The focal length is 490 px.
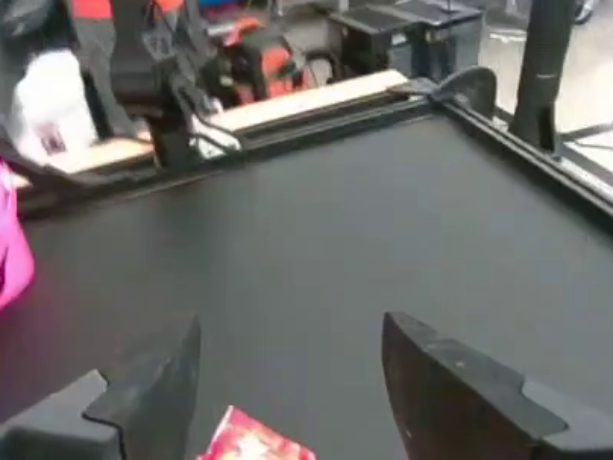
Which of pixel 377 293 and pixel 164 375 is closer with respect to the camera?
pixel 164 375

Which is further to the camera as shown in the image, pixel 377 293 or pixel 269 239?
pixel 269 239

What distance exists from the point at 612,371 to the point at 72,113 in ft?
7.38

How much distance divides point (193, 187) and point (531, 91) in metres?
1.68

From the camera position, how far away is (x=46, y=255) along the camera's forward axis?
53.1 cm

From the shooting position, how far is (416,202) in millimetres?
533

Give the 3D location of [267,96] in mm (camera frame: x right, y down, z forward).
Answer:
(-173, -574, 2135)

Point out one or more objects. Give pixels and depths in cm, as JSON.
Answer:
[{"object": "table", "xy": [286, 366], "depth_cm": 37.8}]

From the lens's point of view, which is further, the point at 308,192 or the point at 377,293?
the point at 308,192

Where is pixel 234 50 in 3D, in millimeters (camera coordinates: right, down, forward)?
(-313, -764, 2102)

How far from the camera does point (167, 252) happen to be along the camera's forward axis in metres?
0.51

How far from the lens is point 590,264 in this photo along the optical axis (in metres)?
0.43

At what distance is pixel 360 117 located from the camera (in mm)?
679

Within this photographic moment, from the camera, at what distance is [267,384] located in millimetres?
366

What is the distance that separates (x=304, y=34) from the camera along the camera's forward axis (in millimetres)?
3405

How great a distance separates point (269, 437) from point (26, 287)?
326 mm

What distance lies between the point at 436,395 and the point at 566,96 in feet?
9.58

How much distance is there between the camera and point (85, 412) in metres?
0.06
